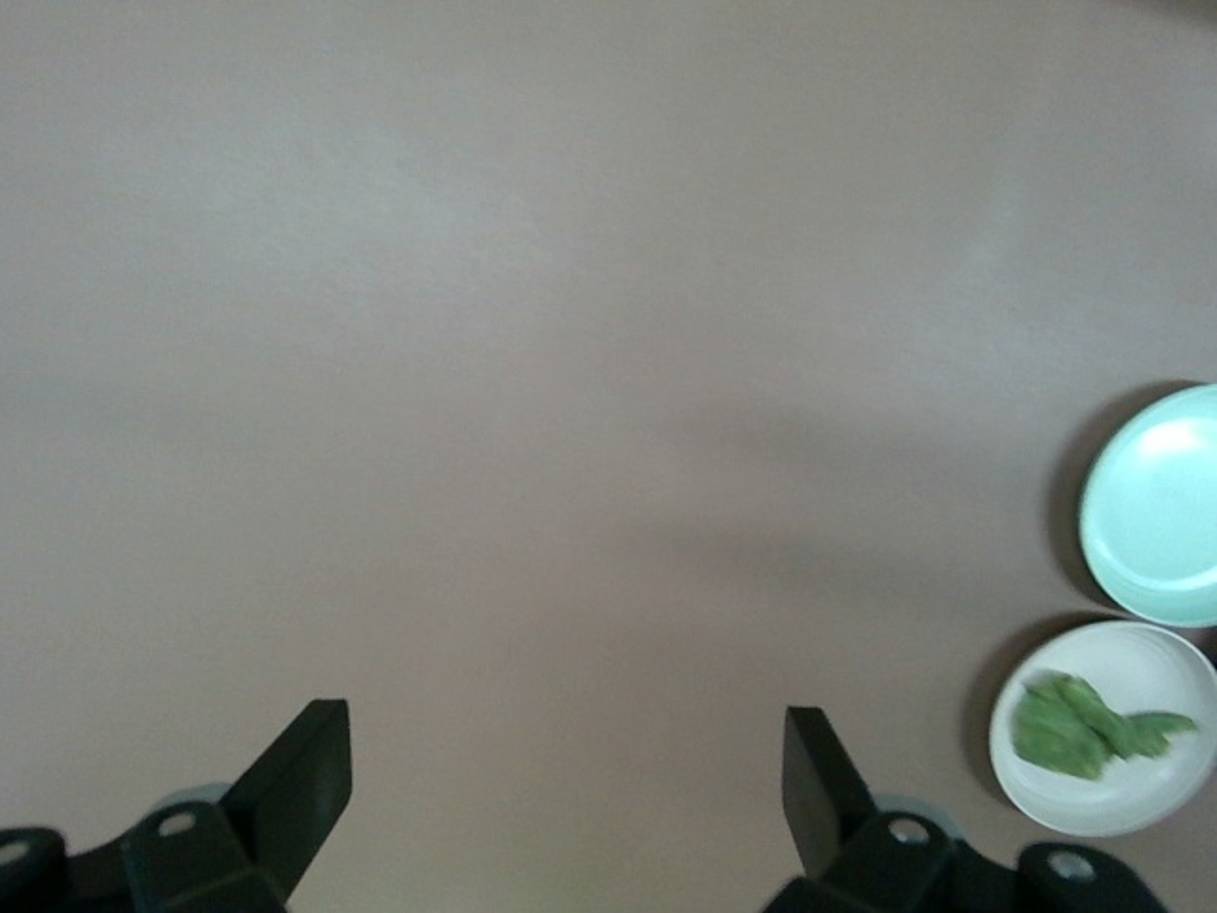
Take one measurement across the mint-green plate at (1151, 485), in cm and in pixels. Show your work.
True size ≈ 17.6 cm
Edge pixels: (1148, 407), (1148, 619)
Size in pixels = 619 - 407 = 212 px
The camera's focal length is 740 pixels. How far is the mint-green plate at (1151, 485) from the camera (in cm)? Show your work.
Distance = focal length × true size / size in pixels = 740 × 17.6 / 212 = 61.4 cm
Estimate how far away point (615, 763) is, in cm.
64.1
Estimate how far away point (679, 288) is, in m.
0.563
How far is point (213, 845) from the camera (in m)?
0.100
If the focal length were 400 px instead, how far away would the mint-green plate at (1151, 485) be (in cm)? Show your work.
Distance = focal length × true size / size in pixels = 400 × 17.6 / 212 = 33.2 cm
